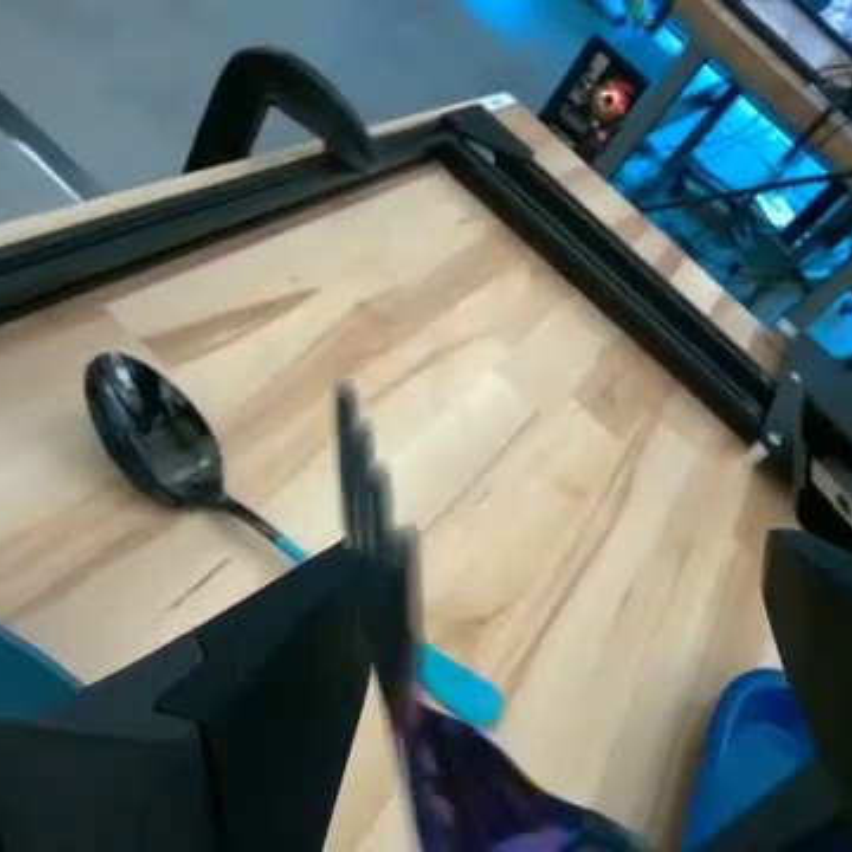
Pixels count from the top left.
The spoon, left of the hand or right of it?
Left.
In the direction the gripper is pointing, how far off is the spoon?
6.5 inches.
